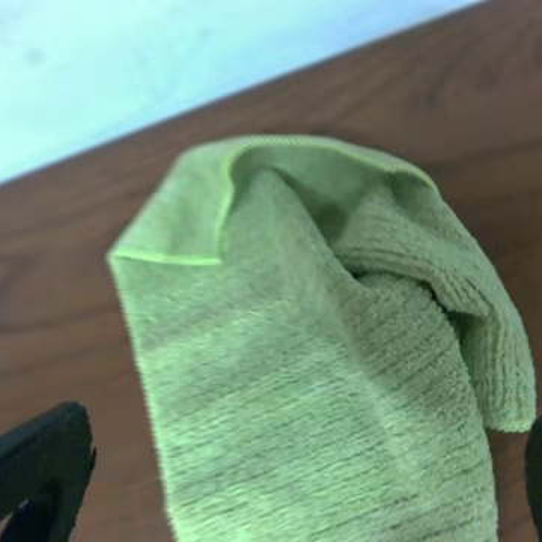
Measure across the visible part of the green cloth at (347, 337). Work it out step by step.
Actual span ≈ 18.6 cm
Edges: (131, 337), (526, 337)
Span in pixels = 526 - 131 = 395 px
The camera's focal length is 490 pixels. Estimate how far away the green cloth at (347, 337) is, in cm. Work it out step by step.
Depth = focal length * actual span / span in pixels = 490 * 18.6 / 395 = 23.1 cm
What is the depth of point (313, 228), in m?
0.223
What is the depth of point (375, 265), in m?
0.199
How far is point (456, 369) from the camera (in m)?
0.181
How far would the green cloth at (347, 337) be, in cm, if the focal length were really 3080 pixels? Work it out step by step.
Depth = focal length * actual span / span in pixels = 3080 * 18.6 / 395 = 145.0 cm
